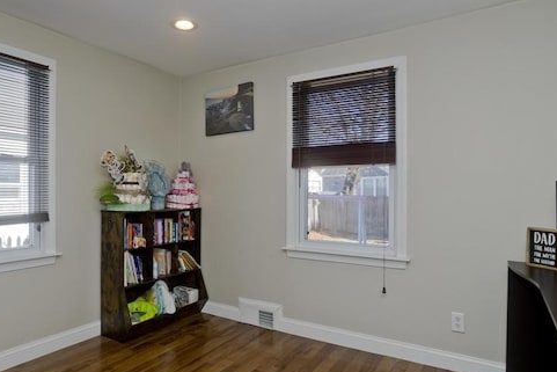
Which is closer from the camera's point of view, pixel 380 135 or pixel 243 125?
pixel 380 135

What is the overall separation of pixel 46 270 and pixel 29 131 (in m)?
1.07

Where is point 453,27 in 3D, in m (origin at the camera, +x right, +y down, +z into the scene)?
(1.21, -1.11, 2.77)

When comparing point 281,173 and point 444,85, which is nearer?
point 444,85

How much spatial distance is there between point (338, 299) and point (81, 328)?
2.16m

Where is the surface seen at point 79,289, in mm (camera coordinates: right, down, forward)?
(-1671, 864, 2970)

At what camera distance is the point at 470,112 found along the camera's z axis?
2711mm

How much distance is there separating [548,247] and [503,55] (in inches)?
49.8

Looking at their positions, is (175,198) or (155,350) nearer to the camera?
(155,350)

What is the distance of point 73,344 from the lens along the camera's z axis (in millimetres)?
2856

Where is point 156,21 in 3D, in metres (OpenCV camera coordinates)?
(-0.89, -1.19, 2.69)

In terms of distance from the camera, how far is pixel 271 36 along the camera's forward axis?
9.89ft

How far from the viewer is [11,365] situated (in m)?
2.44

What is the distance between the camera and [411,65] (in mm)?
2905

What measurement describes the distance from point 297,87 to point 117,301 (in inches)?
94.0

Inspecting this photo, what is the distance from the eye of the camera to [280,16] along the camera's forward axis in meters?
2.68

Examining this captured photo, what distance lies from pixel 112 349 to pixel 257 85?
8.53ft

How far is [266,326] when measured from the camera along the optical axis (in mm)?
3403

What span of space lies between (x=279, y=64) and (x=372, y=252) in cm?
183

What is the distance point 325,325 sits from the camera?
3171mm

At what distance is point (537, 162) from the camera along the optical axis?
2.53 m
